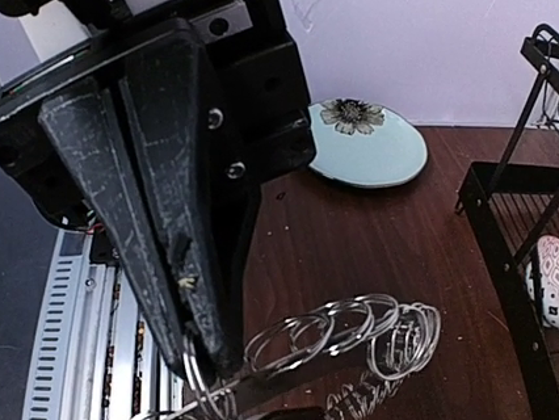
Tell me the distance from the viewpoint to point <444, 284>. roughly 48.1 cm
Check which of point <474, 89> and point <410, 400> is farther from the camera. point <474, 89>
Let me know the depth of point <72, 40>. roughly 12.3 cm
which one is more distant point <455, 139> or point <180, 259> point <455, 139>
